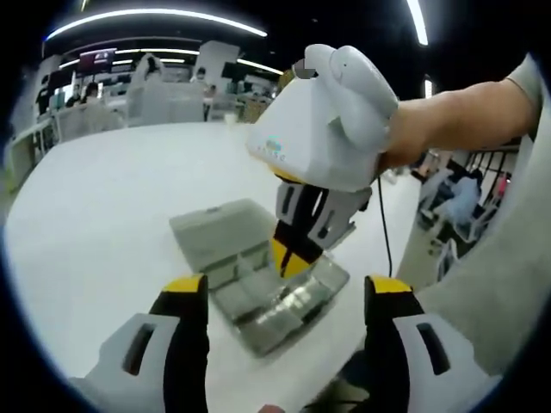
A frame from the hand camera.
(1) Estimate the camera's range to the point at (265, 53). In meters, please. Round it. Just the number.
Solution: 3.48
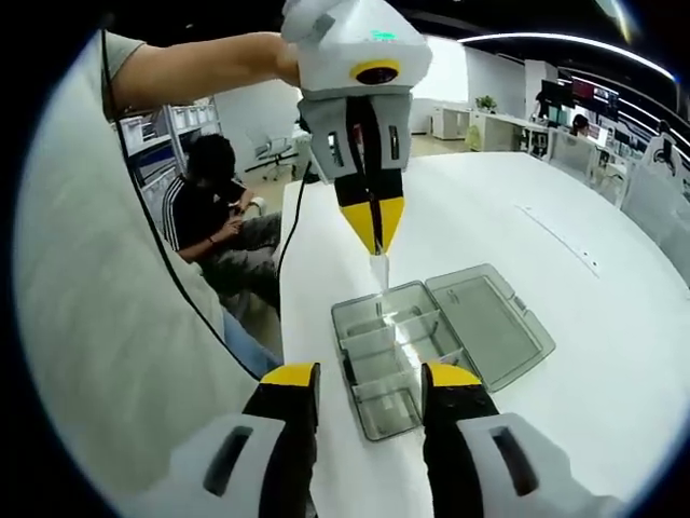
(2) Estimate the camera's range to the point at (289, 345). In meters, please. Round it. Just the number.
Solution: 0.28
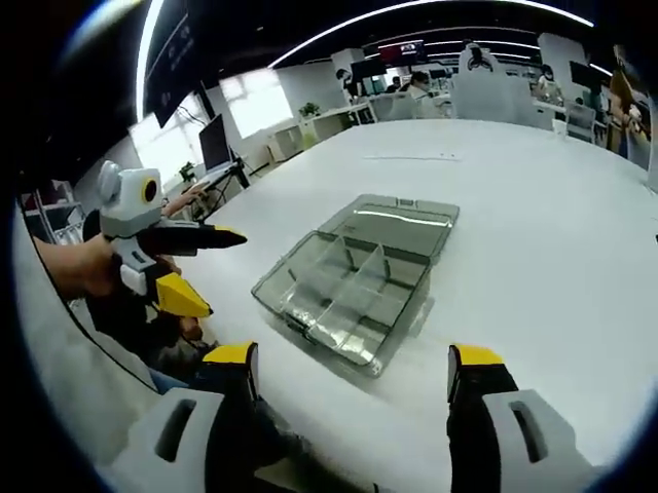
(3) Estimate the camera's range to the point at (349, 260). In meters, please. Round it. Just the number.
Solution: 0.27
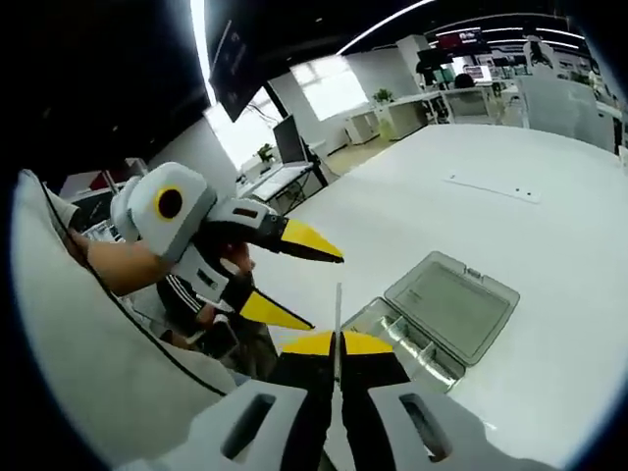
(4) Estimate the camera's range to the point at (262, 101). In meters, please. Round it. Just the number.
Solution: 3.44
